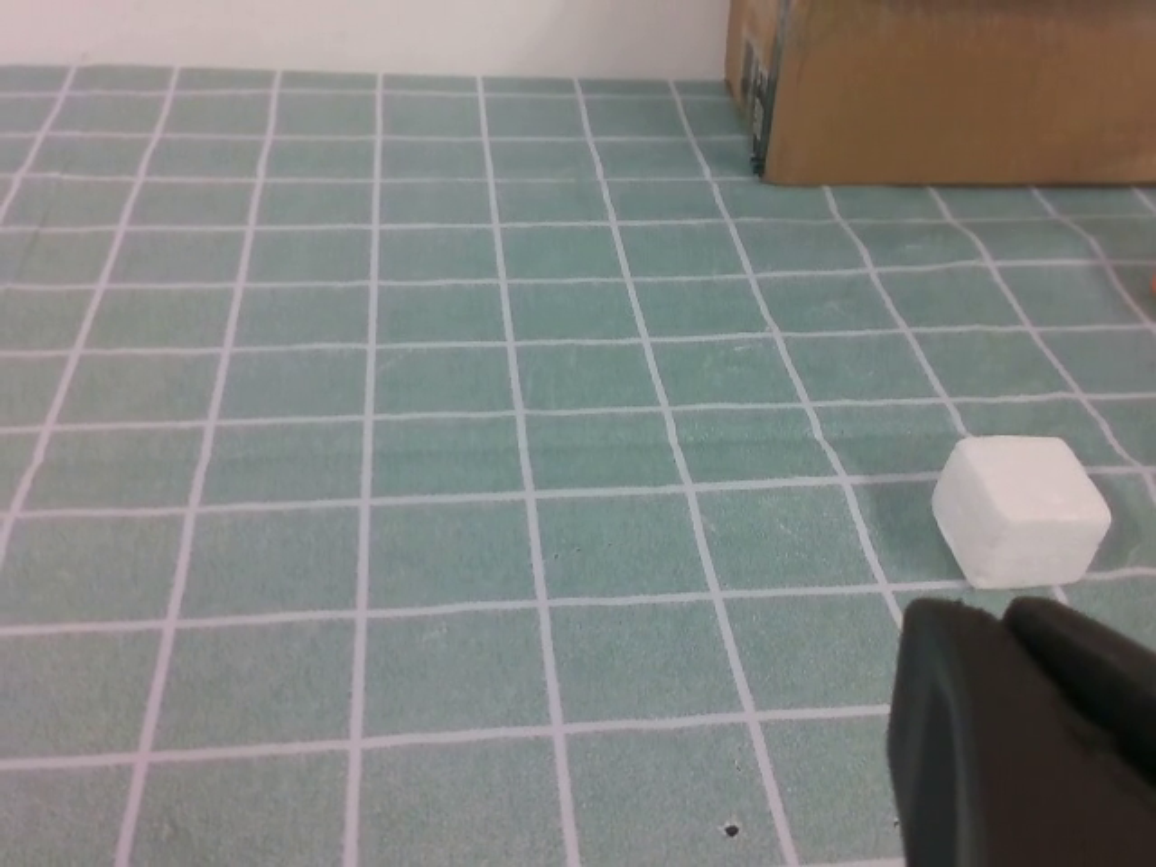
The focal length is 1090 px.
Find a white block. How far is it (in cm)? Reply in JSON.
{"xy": [1021, 512], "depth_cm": 28.9}
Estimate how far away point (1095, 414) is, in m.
0.36
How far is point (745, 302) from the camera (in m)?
0.40
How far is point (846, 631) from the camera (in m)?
0.29
